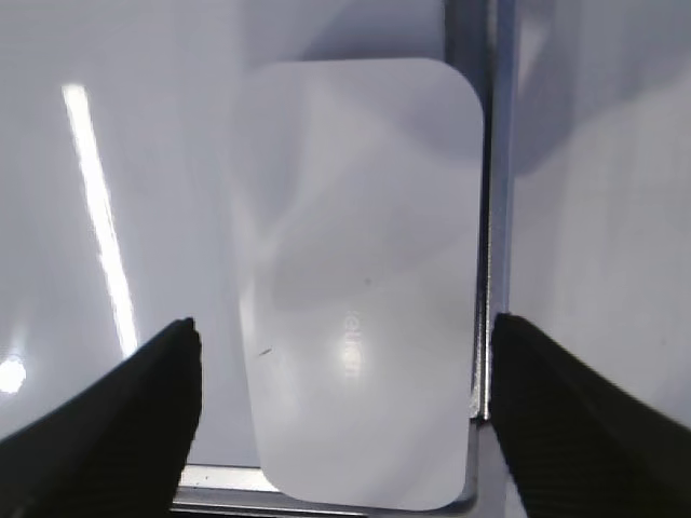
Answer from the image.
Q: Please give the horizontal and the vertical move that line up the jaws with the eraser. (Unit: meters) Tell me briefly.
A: Move the gripper 0.004 m right and 0.011 m up.
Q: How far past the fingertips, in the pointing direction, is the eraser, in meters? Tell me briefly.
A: About 0.023 m.
